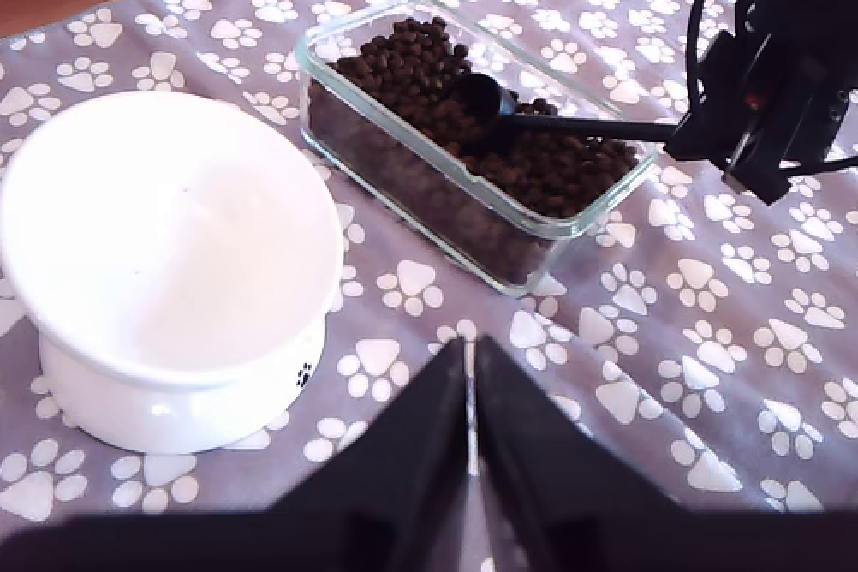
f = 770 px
the spoon @ (543, 120) distance from the food bowl @ (166, 235): 0.21 m
estimated width of the food bowl @ (166, 235): 0.13 m
distance from camera to the food bowl @ (166, 235): 0.34 m
